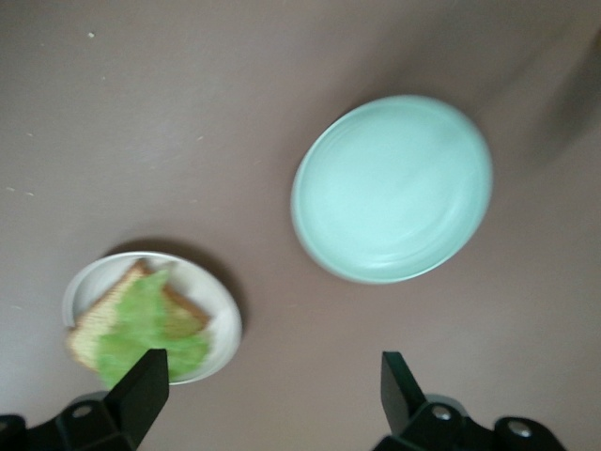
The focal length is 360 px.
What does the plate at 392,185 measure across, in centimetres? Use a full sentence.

The plate at 392,185 is roughly 21.2 cm across.

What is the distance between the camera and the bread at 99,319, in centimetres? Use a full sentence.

Measured from the camera, the bread at 99,319 is 41.2 cm away.

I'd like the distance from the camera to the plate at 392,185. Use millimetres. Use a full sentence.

The plate at 392,185 sits 384 mm from the camera.

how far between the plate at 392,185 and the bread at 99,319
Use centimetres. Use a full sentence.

A straight line from the plate at 392,185 to the bread at 99,319 would be 36.1 cm long.

